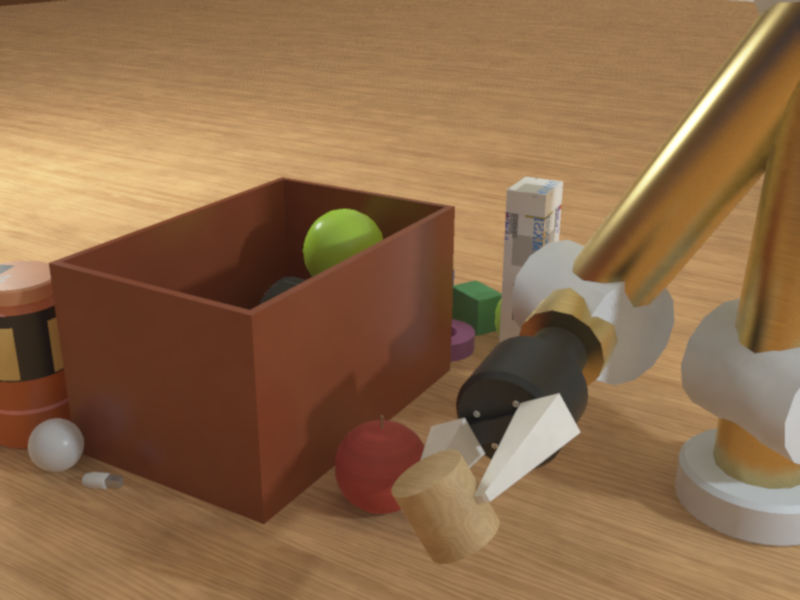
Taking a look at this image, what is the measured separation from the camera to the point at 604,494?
75.0cm

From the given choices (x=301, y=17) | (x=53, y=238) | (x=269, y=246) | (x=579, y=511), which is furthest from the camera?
(x=301, y=17)

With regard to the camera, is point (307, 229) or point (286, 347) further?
point (307, 229)

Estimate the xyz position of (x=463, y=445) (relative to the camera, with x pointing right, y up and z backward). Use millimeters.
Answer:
(44, -100, -656)

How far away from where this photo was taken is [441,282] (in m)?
0.893

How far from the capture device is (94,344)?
744 millimetres

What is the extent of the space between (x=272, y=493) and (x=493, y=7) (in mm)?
4043

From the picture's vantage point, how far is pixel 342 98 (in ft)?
7.547

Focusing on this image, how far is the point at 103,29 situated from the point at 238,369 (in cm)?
323.9

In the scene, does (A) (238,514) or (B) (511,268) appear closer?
(A) (238,514)

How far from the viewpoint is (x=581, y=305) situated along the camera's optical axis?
72.8 centimetres

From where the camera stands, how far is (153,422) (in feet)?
2.424

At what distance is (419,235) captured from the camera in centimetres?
83.6

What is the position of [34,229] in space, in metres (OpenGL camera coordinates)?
(-0.521, 0.101, -1.358)

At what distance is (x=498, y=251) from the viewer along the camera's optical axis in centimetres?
128.0

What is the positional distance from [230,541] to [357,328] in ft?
0.638

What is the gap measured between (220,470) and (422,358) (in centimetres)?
24.5

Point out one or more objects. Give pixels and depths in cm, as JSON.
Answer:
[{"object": "block", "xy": [475, 306], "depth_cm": 101.7}, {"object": "cylinder", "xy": [445, 507], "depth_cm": 56.2}]
